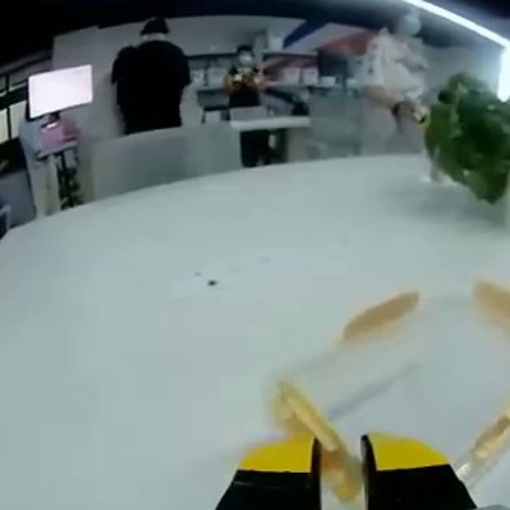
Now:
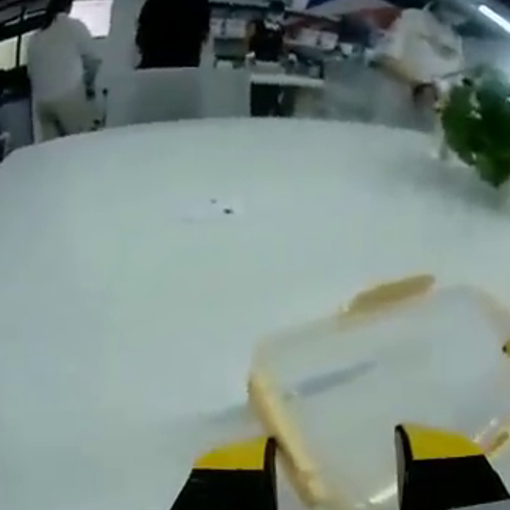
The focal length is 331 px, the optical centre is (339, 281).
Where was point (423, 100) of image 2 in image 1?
[403, 123]
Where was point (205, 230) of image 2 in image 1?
[196, 302]
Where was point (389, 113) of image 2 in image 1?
[378, 141]
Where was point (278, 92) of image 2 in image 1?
[268, 137]
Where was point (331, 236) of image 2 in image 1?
[325, 290]
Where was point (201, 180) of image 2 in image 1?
[192, 246]
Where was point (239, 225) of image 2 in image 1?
[230, 292]
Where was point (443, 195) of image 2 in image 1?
[441, 221]
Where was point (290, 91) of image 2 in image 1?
[280, 133]
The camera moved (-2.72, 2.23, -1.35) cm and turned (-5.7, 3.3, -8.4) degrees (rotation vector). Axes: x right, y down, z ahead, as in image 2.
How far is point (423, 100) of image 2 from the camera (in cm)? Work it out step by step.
Same point in image 1: (403, 123)
Lens distortion: too large to triangulate
Depth ≈ 122.6 cm
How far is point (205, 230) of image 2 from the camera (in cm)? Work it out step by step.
Same point in image 1: (196, 302)
Lens distortion: too large to triangulate
Depth ≈ 35.3 cm
